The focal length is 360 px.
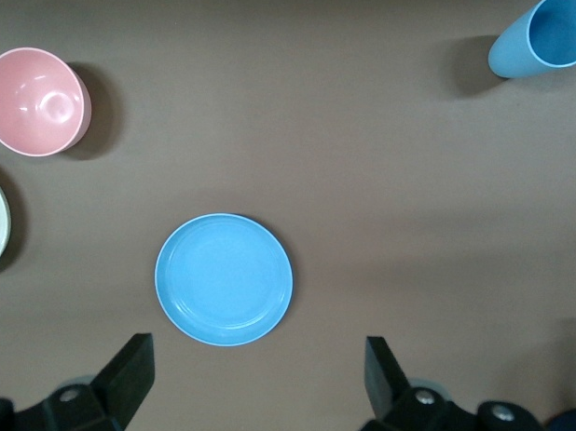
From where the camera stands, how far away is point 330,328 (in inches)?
21.61

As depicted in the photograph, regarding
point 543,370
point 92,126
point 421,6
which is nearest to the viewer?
point 421,6

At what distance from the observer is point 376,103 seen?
49.7cm

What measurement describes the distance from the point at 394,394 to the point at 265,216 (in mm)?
421

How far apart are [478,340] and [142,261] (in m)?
0.52

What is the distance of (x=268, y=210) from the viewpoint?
524 millimetres

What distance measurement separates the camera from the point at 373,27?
18.95 inches

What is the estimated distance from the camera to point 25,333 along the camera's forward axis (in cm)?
56.5

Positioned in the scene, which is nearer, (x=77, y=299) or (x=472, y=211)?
(x=472, y=211)

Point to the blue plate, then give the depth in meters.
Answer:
(224,278), 0.538 meters

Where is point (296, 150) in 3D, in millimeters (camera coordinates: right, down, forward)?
(12, -92, 509)

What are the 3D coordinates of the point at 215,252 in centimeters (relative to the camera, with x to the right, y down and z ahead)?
(-10.7, 5.5, 53.2)

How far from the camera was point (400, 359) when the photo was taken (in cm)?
55.4

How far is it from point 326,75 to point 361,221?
0.685ft

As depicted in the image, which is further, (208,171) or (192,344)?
(192,344)

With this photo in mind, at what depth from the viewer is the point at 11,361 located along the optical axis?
57.3 cm

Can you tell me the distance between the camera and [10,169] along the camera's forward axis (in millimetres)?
525

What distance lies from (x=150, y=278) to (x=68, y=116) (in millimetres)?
259
